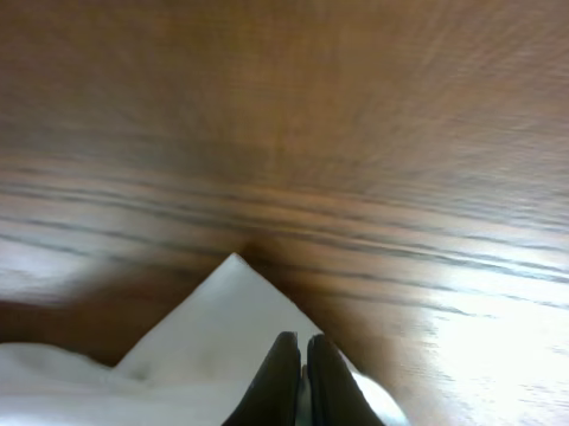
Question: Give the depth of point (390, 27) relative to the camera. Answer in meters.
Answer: 0.102 m

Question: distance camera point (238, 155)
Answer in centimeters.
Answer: 12.1 cm

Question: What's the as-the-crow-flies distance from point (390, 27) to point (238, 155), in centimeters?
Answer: 5.7 cm

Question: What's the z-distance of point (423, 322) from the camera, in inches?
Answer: 5.4 in

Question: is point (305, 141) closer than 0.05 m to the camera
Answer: Nope

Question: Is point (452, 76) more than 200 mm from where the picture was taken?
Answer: Nope

